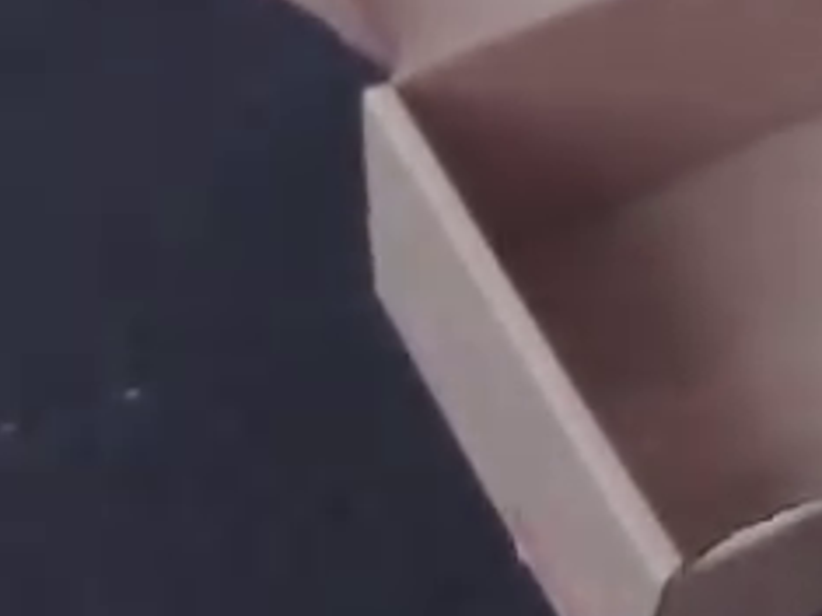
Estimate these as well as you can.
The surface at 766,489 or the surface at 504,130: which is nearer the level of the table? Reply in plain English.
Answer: It's the surface at 766,489.
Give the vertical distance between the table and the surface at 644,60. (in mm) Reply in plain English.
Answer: It's 61 mm up.
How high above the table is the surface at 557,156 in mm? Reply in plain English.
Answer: Its height is 34 mm.
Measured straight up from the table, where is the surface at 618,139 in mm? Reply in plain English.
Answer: It's 32 mm up.
